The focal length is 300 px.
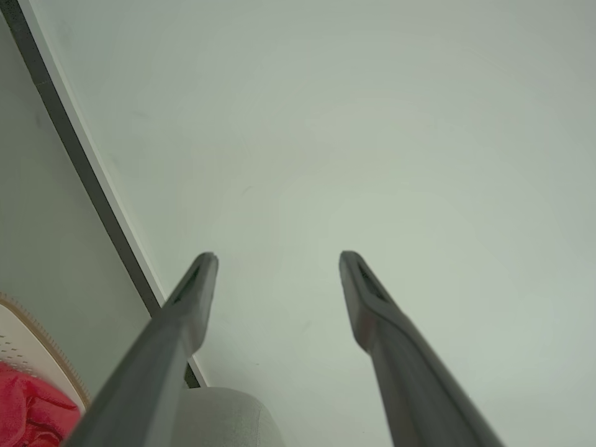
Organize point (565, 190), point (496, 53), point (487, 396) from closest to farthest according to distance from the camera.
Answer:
1. point (496, 53)
2. point (565, 190)
3. point (487, 396)

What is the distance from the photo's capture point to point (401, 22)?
560 millimetres

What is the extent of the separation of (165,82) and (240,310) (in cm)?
58.2

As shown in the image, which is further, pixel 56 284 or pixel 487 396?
pixel 487 396

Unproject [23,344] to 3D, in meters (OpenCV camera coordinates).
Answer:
(-0.365, 0.160, 0.353)

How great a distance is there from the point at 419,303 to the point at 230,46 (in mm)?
750

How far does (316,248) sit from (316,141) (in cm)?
25.4

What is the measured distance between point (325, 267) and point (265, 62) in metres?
0.478

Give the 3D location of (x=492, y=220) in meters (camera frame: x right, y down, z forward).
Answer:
(0.442, -0.007, 0.719)

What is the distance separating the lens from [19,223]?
0.492 m

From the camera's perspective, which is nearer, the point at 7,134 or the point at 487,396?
the point at 7,134

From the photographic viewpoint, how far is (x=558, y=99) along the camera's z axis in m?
0.610

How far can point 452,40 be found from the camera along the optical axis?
571mm

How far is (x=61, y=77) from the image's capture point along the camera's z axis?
56.0 centimetres

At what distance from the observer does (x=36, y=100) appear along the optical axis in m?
0.565

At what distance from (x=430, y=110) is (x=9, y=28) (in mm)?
830

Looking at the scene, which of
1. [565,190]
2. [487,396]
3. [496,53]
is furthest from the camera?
[487,396]

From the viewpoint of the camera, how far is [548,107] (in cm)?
61.7

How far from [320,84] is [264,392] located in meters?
0.917

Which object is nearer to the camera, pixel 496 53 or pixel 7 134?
pixel 7 134

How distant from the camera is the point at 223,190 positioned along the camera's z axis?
678mm

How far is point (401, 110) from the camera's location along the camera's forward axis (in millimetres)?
620

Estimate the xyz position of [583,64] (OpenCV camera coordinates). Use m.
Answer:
(0.530, -0.294, 0.584)
